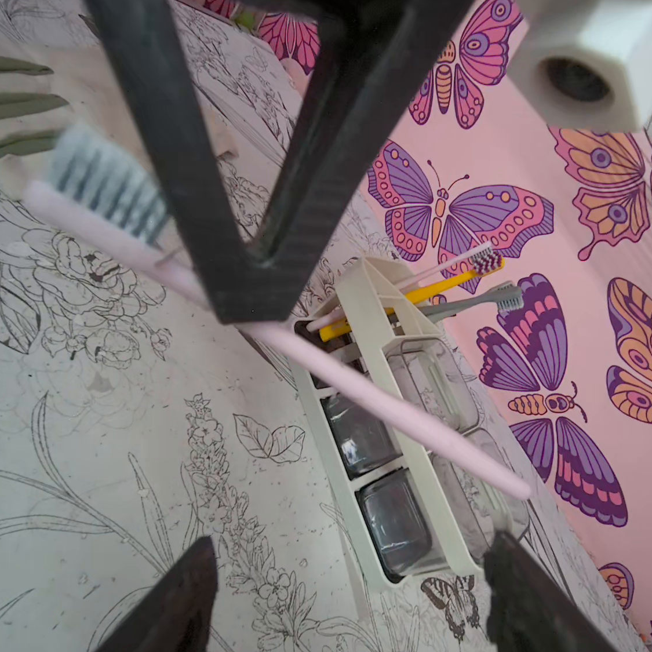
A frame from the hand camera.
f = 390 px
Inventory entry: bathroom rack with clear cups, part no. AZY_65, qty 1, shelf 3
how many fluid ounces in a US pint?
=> There are 16 US fluid ounces in a US pint.
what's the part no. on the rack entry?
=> The part number is AZY_65.
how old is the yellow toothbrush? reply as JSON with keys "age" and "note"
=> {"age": null, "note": "can't tell the age from a photo"}
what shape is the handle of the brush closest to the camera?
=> It's a long, thin, mostly straight rod.
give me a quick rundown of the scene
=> A dark gripper is holding an item above a surface printed with black line drawings of flowers and leaves. Beyond it is a pale rack with clear containers and some brushes standing in it. Colorful insect artwork on a pink background fills the right side.
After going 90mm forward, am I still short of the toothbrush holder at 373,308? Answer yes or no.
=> Yes
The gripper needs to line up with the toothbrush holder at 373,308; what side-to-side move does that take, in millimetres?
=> right by 13
